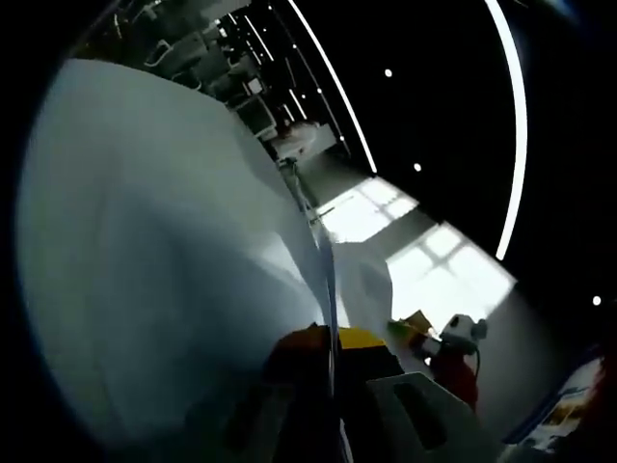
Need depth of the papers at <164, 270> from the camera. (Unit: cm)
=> The depth is 9 centimeters.
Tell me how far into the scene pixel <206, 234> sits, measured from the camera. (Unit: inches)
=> Close to 6 inches.
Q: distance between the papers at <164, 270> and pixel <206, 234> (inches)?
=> The distance is about 3 inches.
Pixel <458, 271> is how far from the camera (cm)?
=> Looks like 250 centimeters.
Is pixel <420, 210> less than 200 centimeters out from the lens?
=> No
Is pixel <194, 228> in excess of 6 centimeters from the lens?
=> Yes
